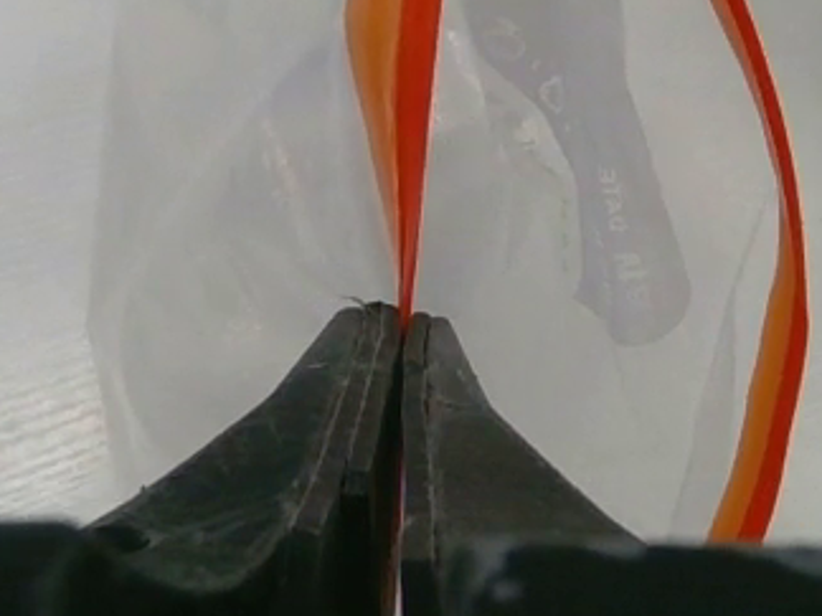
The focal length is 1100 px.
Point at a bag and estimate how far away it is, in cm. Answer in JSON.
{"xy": [577, 234], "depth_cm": 41.1}
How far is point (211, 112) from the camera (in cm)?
38.7
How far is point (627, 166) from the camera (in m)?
0.426
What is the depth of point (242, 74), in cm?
39.3
